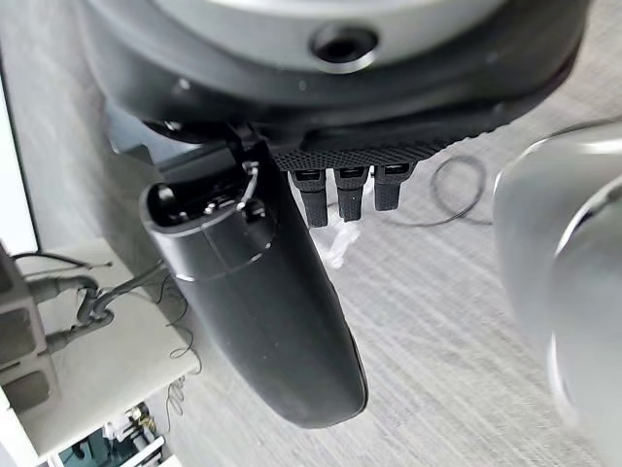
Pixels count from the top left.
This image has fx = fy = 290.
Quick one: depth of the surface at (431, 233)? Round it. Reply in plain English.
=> The camera sees the surface at (431, 233) at a depth of 62 cm.
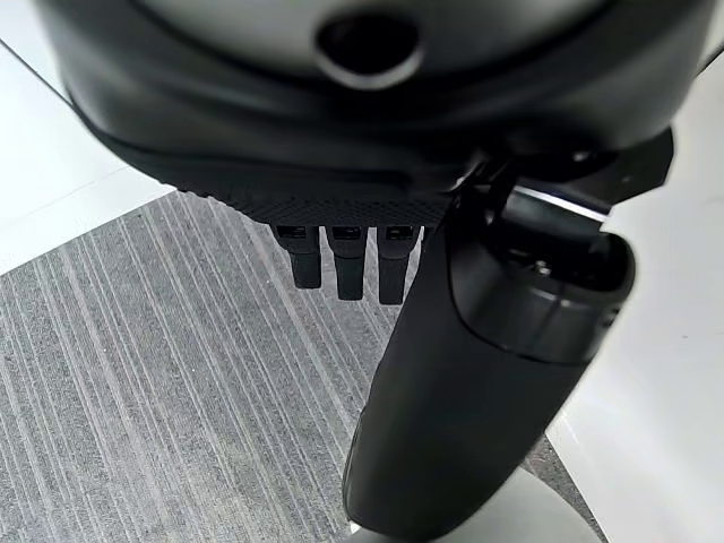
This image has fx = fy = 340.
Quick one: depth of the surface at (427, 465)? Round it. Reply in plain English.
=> The camera sees the surface at (427, 465) at a depth of 7 cm.
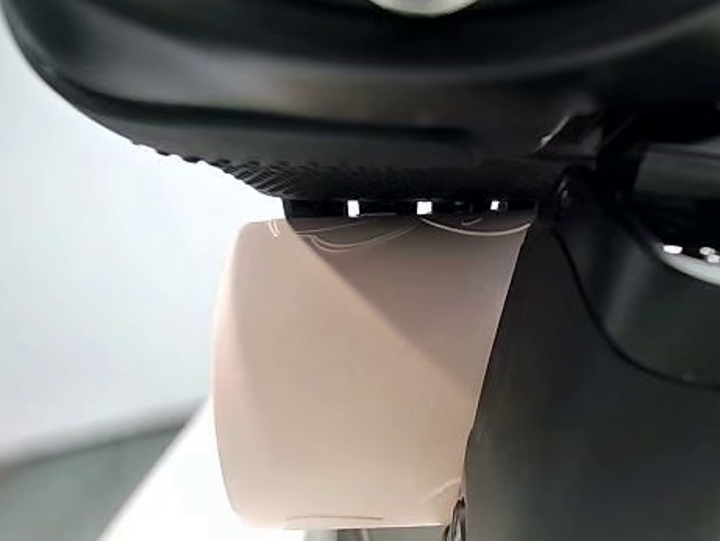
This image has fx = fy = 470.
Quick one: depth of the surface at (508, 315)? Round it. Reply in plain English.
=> The camera sees the surface at (508, 315) at a depth of 7 cm.
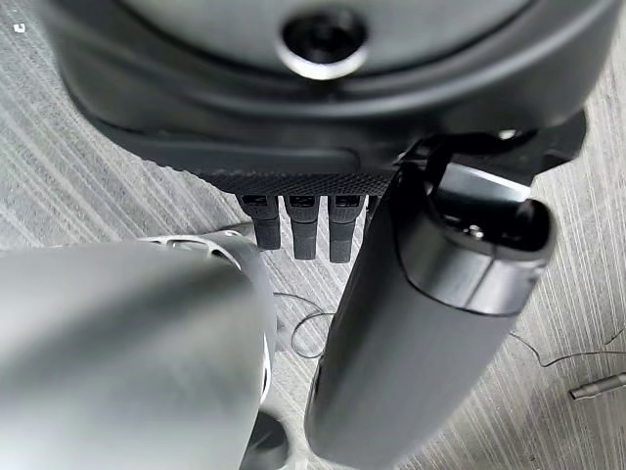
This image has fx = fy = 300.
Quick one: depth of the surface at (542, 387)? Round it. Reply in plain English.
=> The camera sees the surface at (542, 387) at a depth of 103 cm.
